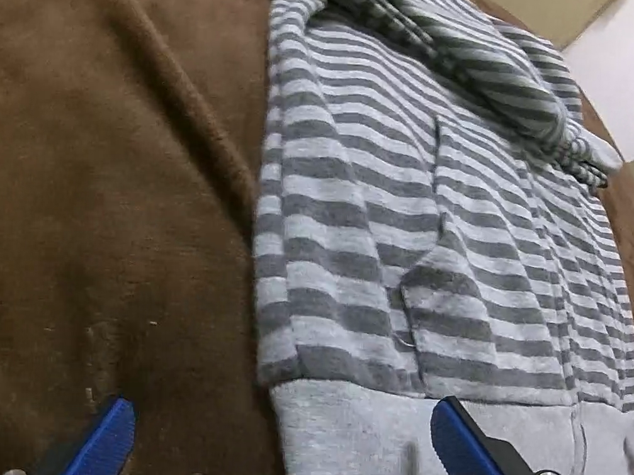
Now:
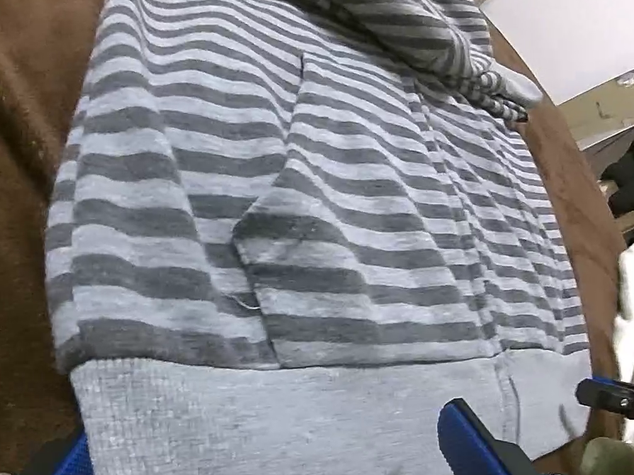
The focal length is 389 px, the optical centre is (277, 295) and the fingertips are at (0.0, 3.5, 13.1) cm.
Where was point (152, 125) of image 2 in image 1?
[349, 178]
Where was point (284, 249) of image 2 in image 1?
[440, 299]
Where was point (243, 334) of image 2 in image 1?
[403, 366]
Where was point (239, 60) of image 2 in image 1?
[393, 118]
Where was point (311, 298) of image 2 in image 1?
[454, 342]
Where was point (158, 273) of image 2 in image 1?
[354, 310]
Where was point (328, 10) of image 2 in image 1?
[451, 71]
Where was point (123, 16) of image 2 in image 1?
[302, 62]
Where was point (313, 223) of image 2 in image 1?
[463, 279]
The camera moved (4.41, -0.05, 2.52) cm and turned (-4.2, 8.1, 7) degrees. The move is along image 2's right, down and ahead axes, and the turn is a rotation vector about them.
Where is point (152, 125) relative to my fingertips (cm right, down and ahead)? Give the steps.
Same point in image 1: (349, 178)
Lens distortion: too large to triangulate
Depth ≈ 12.4 cm
Right of the camera ≈ -4.5 cm
Down from the camera ≈ -6.1 cm
Offset = (right, down, depth) - fingertips = (-4.5, -6.1, 12.4) - (0.0, 3.5, 13.1) = (-4.5, -9.6, -0.7) cm
Would closing now pinch that exact spot? no
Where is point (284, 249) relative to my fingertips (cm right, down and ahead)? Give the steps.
Same point in image 1: (440, 299)
Lens distortion: too large to triangulate
Depth ≈ 14.1 cm
Right of the camera = (x - centre x) × depth / focal length = (284 - 277) × 14.1 / 389 = 0.3 cm
Down from the camera = (y - centre y) × depth / focal length = (249 - 295) × 14.1 / 389 = -1.7 cm
Offset = (right, down, depth) - fingertips = (0.3, -1.7, 14.1) - (0.0, 3.5, 13.1) = (0.3, -5.2, 1.0) cm
Would closing now pinch that exact spot? no
